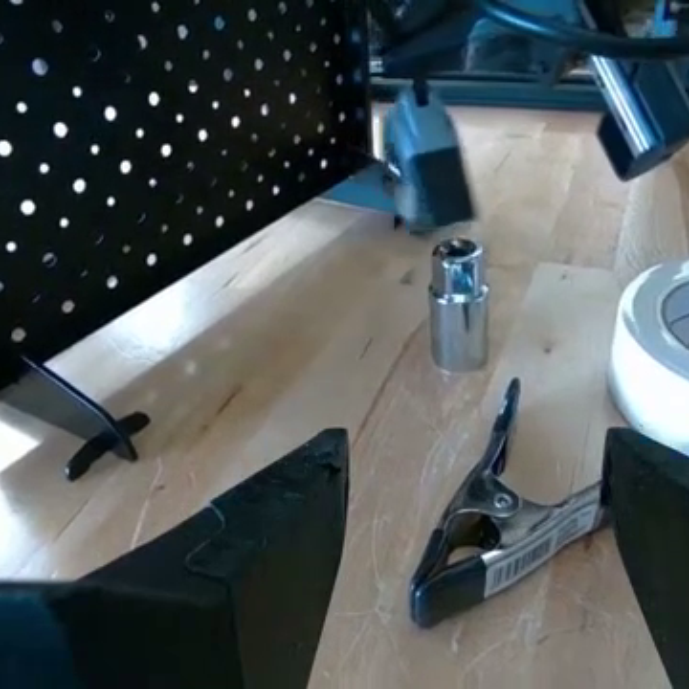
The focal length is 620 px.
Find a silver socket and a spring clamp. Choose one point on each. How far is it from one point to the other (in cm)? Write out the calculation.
Silver socket: pixel (462, 309), depth ≈ 26.6 cm
Spring clamp: pixel (483, 517), depth ≈ 19.7 cm
Difference across the image ≈ 7.1 cm
Depth difference = 26.6 - 19.7 = 6.9 cm
Straight-line distance = sqrt(difference across the image^2 + depth difference^2) = sqrt(7.1^2 + 6.9^2) = 9.9 cm
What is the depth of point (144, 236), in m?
0.320
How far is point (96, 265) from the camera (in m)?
0.299
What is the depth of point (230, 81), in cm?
33.8
